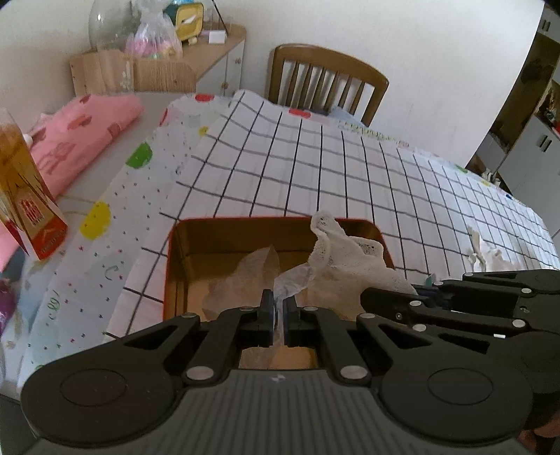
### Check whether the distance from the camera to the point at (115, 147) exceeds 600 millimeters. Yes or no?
no

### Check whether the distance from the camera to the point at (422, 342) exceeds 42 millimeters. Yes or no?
yes

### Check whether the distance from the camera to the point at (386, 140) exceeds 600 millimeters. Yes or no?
no

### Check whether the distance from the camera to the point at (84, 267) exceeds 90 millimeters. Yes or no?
yes

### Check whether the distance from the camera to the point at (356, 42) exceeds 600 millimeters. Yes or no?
yes

